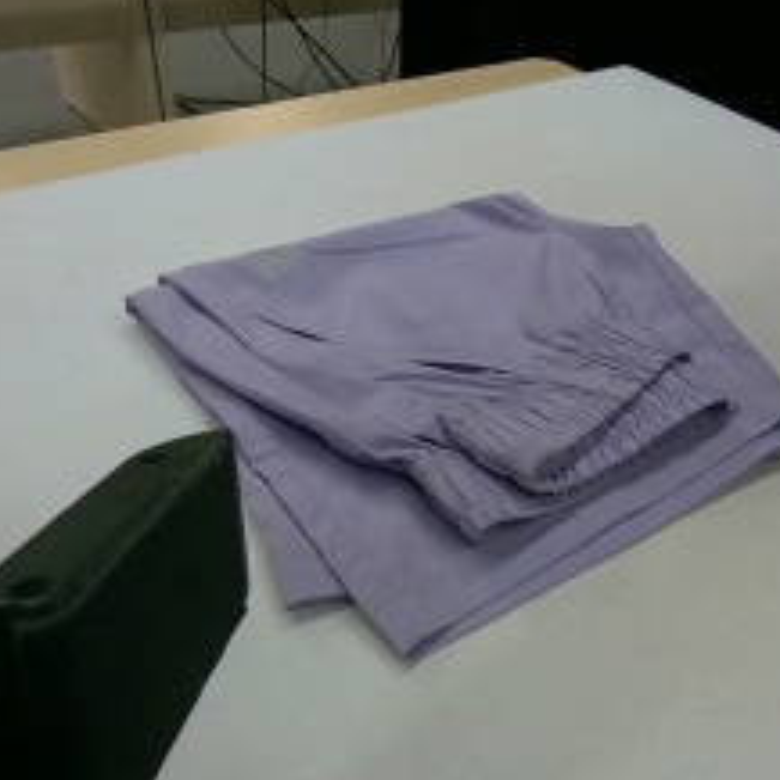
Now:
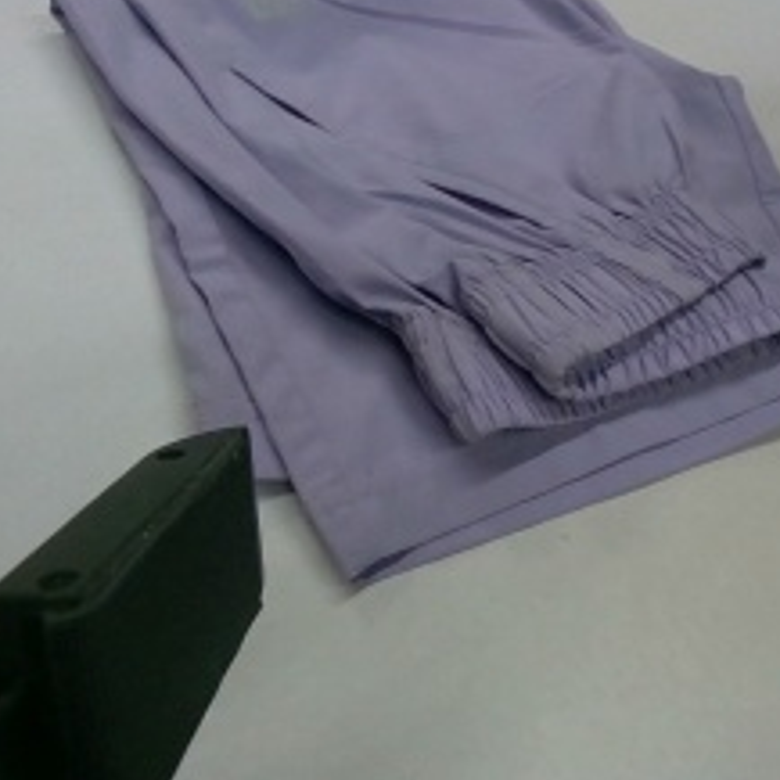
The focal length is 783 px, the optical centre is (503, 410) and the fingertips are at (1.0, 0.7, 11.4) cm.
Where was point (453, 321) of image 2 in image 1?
[448, 455]
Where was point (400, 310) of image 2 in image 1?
[406, 455]
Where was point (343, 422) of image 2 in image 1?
[380, 544]
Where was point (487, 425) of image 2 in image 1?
[485, 523]
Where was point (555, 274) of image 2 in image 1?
[520, 404]
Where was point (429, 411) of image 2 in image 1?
[443, 524]
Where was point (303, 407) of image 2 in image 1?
[349, 540]
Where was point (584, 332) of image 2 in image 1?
[544, 438]
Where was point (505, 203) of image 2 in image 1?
[473, 361]
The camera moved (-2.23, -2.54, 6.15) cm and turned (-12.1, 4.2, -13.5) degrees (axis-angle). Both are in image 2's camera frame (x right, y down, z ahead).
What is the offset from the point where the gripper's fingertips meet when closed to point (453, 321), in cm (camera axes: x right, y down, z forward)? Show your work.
Match in image 1: (448, 455)
Lens distortion: small
With the camera's turn undone = (448, 455) rotated by (12.1, -4.2, 13.5) degrees = (400, 268)
Parallax in x = 400 - 453 = -53 px
Pixels from centre = 400 - 503 = -103 px
Depth = (focal length * move right - pixels from centre * move ahead) / parallax = (783 * (-2.23) - (-103) * 6.15) / (-53) = (-1746.09 - (-633.45)) / (-53) = -1112.64 / (-53) = 21.0 cm
Right of the camera = (x - centre x) * depth / focal length = (453 - 503) * 21.0 / 783 = -1.3 cm
Down from the camera = (y - centre y) * depth / focal length = (321 - 410) * 21.0 / 783 = -2.4 cm
Offset = (right, down, depth) - fingertips = (-1.3, -2.4, 21.0) - (1.0, 0.7, 11.4) = (-2.3, -3.1, 9.6) cm
Between the fingers? no
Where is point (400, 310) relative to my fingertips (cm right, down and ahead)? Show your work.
Match in image 1: (406, 455)
Lens distortion: small
With the camera's turn undone = (406, 455) rotated by (12.1, -4.2, 13.5) degrees = (357, 258)
Parallax in y = 258 - 310 = -52 px
Pixels from centre = 258 - 410 = -152 px
Depth = (focal length * move down - pixels from centre * move ahead) / parallax = (783 * (-2.54) - (-152) * 6.15) / (-52) = (-1988.82 - (-934.8)) / (-52) = -1054.02 / (-52) = 20.3 cm
Right of the camera = (x - centre x) * depth / focal length = (400 - 503) * 20.3 / 783 = -2.7 cm
Down from the camera = (y - centre y) * depth / focal length = (310 - 410) * 20.3 / 783 = -2.6 cm
Offset = (right, down, depth) - fingertips = (-2.7, -2.6, 20.3) - (1.0, 0.7, 11.4) = (-3.7, -3.3, 8.9) cm
Between the fingers? no
